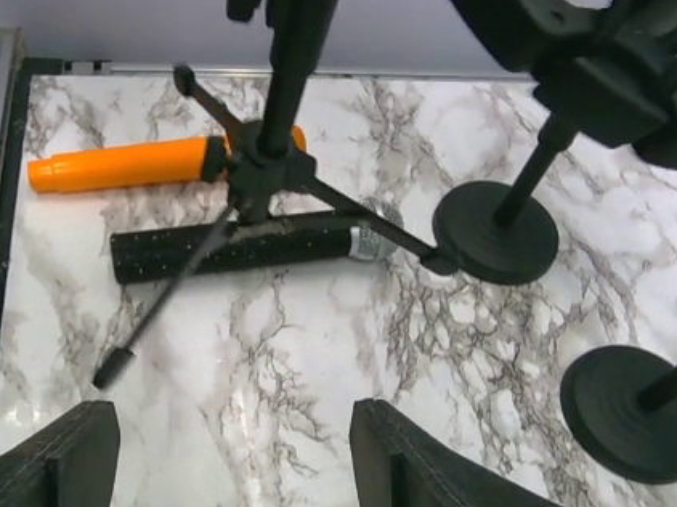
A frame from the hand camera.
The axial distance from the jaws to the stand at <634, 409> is 16.8 centimetres.
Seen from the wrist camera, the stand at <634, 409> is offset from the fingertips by 28.2 centimetres right.
